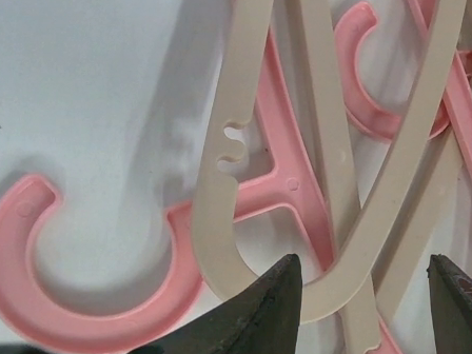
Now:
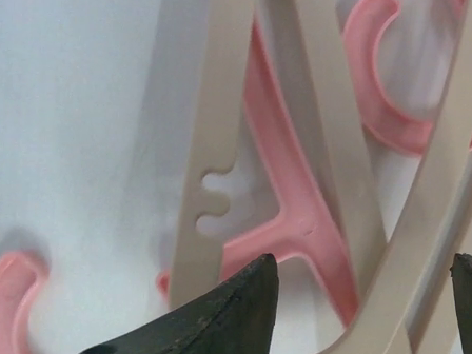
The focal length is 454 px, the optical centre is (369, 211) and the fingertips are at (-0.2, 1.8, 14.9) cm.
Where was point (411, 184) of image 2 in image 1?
[382, 164]
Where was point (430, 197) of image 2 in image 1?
[396, 176]
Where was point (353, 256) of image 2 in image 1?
[333, 215]
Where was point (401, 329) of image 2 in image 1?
[369, 278]
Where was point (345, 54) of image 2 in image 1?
[335, 51]
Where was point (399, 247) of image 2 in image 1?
[370, 213]
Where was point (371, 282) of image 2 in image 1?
[347, 239]
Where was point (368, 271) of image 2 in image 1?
[344, 229]
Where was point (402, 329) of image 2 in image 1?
[369, 278]
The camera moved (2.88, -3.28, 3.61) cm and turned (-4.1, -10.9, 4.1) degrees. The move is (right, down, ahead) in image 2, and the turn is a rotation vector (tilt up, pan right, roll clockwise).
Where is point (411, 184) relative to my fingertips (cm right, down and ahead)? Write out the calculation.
In image 1: (382, 164)
Lens distortion: small
Corrected for the turn = (382, 164) rotated by (4.1, 10.9, -4.1) degrees = (466, 125)
Shift in y = 125 - 184 = -59 px
Pixels from centre = 125 - 211 = -86 px
Depth = (focal length · move down - pixels from centre · move ahead) / shift = (454 · (-3.28) - (-86) · 3.61) / (-59) = (-1489.12 - (-310.46)) / (-59) = -1178.66 / (-59) = 20.0 cm
Right of the camera = (x - centre x) · depth / focal length = (411 - 369) · 20.0 / 454 = 1.9 cm
Down from the camera = (y - centre y) · depth / focal length = (184 - 211) · 20.0 / 454 = -1.2 cm
From the fingertips = (right, down, depth) - fingertips = (1.9, -1.2, 20.0) - (-0.2, 1.8, 14.9) = (2.1, -3.0, 5.1) cm
Between the fingers? no
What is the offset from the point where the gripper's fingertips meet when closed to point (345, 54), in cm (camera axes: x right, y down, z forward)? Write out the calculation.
In image 1: (335, 51)
Lens distortion: small
Corrected for the turn = (335, 51) rotated by (4.1, 10.9, -4.1) degrees = (409, 13)
Shift in x = 409 - 345 = 64 px
Pixels from centre = 409 - 369 = 40 px
Depth = (focal length · move right - pixels from centre · move ahead) / shift = (454 · 2.88 - 40 · 3.61) / 64 = (1307.52 - 144.4) / 64 = 1163.12 / 64 = 18.2 cm
Right of the camera = (x - centre x) · depth / focal length = (345 - 369) · 18.2 / 454 = -1.0 cm
Down from the camera = (y - centre y) · depth / focal length = (54 - 211) · 18.2 / 454 = -6.3 cm
From the fingertips = (right, down, depth) - fingertips = (-1.0, -6.3, 18.2) - (-0.2, 1.8, 14.9) = (-0.8, -8.1, 3.3) cm
Between the fingers? no
